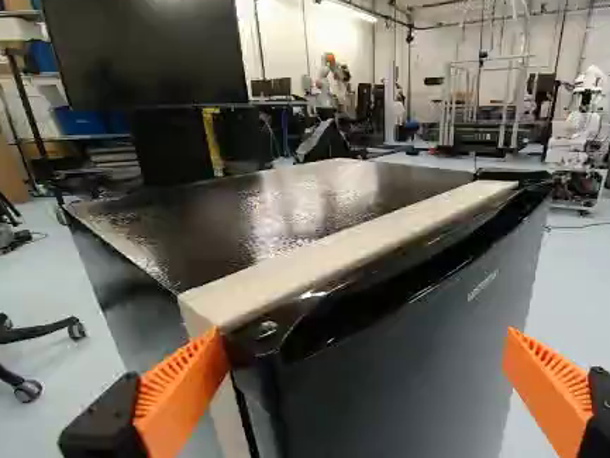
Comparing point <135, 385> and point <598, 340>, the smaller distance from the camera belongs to point <135, 385>.
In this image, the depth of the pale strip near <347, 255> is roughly 23 cm.
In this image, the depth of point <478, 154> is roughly 615 cm.
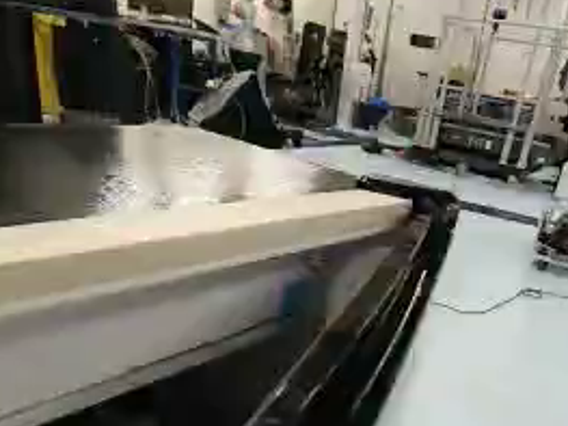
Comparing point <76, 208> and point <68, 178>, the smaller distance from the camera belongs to point <76, 208>.
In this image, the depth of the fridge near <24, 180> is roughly 40 cm.
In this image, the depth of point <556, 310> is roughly 255 cm.
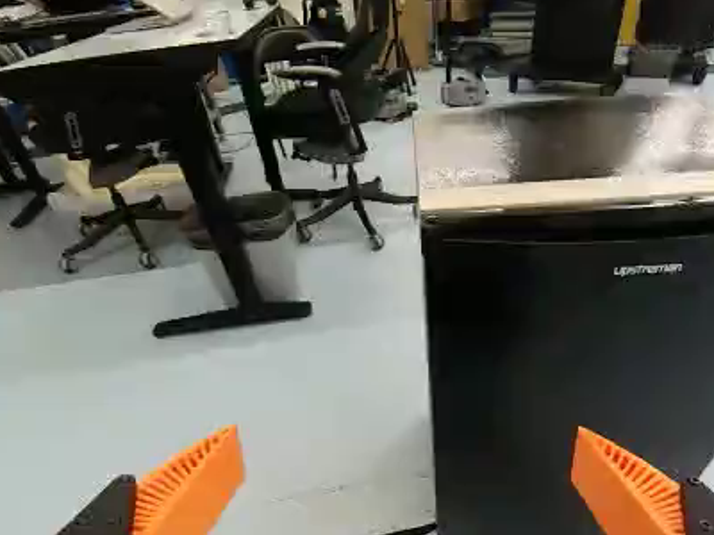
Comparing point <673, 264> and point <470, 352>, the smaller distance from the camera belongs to point <673, 264>.
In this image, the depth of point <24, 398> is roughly 132 cm.
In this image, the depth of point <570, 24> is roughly 346 cm.
